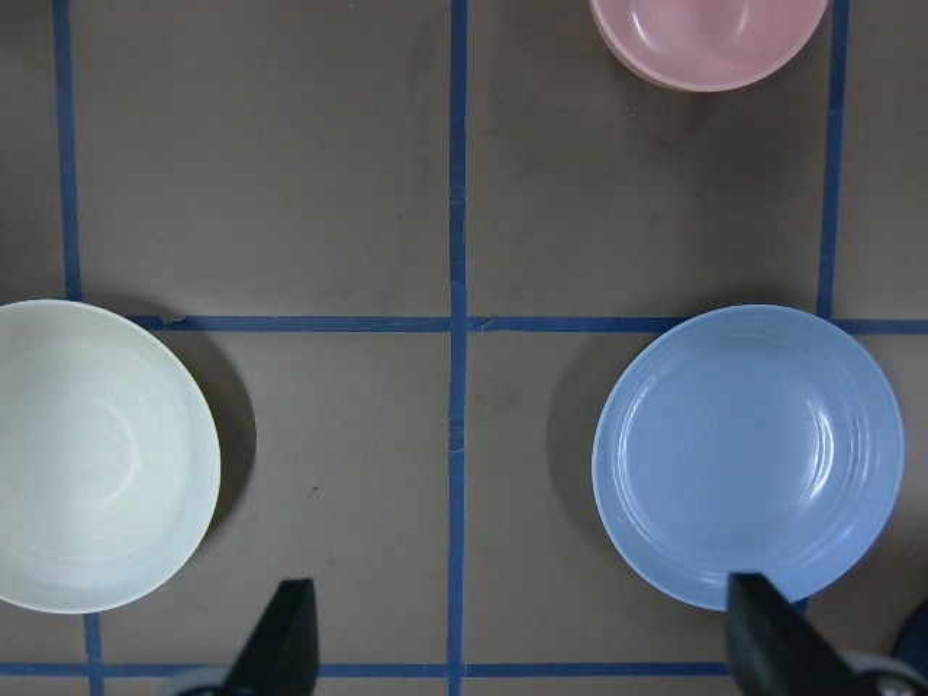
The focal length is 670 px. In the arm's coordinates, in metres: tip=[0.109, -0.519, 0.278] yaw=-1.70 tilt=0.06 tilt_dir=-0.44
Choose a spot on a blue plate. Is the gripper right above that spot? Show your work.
Blue plate: pixel (748, 445)
Spot straight below the gripper: (479, 411)
Gap right in the picture ~ 0.179 m
Gap up in the picture ~ -0.027 m
Picture right, in the arm's axes = (cos(yaw), sin(yaw)) = (cos(-1.70), sin(-1.70)) = (-0.129, -0.992)
Picture up, in the arm's axes = (-sin(yaw), cos(yaw)) = (0.992, -0.129)
Move = gap right * picture right + gap up * picture up = 0.179 * (-0.129, -0.992) + (-0.027) * (0.992, -0.129) = (-0.050, -0.174) m
Target = tip + move = (0.109, -0.519) + (-0.050, -0.174) = (0.059, -0.693) m
Length of the move = sqrt((-0.050)**2 + (-0.174)**2) = 0.181 m
Lined up (within 0.02 m)? 0.181 >= 0.02, so no
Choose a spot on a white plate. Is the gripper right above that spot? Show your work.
White plate: pixel (108, 431)
Spot straight below the gripper: (479, 411)
Gap right in the picture ~ -0.240 m
Gap up in the picture ~ -0.005 m
Picture right, in the arm's axes = (cos(yaw), sin(yaw)) = (cos(-1.70), sin(-1.70)) = (-0.129, -0.992)
Picture up, in the arm's axes = (-sin(yaw), cos(yaw)) = (0.992, -0.129)
Move = gap right * picture right + gap up * picture up = -0.240 * (-0.129, -0.992) + (-0.005) * (0.992, -0.129) = (0.026, 0.239) m
Target = tip + move = (0.109, -0.519) + (0.026, 0.239) = (0.135, -0.280) m
Length of the move = sqrt(0.026**2 + 0.239**2) = 0.240 m
Lined up (within 0.02 m)? 0.240 >= 0.02, so no
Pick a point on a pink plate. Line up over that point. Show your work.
Pink plate: pixel (682, 44)
Spot straight below the gripper: (479, 411)
Gap right in the picture ~ 0.131 m
Gap up in the picture ~ 0.229 m
Picture right, in the arm's axes = (cos(yaw), sin(yaw)) = (cos(-1.70), sin(-1.70)) = (-0.129, -0.992)
Picture up, in the arm's axes = (-sin(yaw), cos(yaw)) = (0.992, -0.129)
Move = gap right * picture right + gap up * picture up = 0.131 * (-0.129, -0.992) + 0.229 * (0.992, -0.129) = (0.210, -0.159) m
Target = tip + move = (0.109, -0.519) + (0.210, -0.159) = (0.319, -0.678) m
Length of the move = sqrt(0.210**2 + (-0.159)**2) = 0.263 m
Lined up before the move (within 0.02 m)? 0.263 >= 0.02, so no
